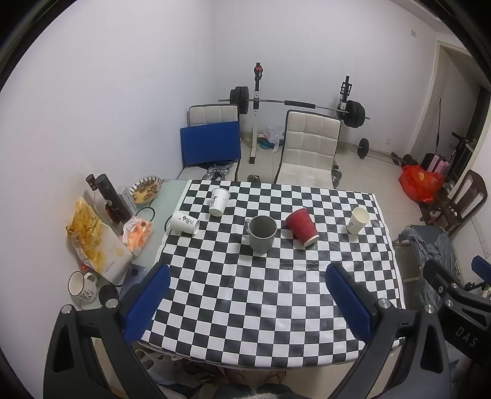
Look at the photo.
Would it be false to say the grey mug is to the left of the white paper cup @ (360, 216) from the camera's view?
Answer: no
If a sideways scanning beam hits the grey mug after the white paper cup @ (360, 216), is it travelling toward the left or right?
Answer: left
